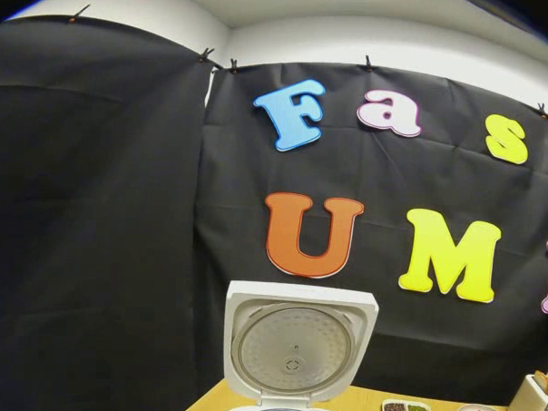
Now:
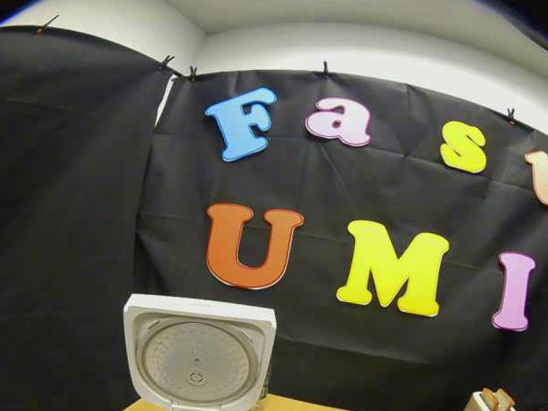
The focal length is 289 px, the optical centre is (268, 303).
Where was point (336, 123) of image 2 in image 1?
[386, 115]
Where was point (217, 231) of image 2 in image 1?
[276, 221]
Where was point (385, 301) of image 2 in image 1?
[444, 288]
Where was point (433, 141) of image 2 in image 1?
[478, 133]
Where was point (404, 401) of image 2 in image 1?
[463, 386]
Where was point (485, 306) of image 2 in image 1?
[534, 292]
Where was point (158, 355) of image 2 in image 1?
[254, 344]
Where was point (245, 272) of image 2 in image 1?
[307, 261]
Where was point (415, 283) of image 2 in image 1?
[471, 270]
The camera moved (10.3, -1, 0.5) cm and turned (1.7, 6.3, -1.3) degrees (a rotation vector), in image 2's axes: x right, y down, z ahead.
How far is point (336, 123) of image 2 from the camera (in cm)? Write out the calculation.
Match in image 1: (386, 115)
Lens distortion: too large to triangulate
Depth ≈ 77.7 cm
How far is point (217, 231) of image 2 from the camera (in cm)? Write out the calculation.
Match in image 1: (276, 221)
Lens distortion: too large to triangulate
Depth ≈ 90.4 cm
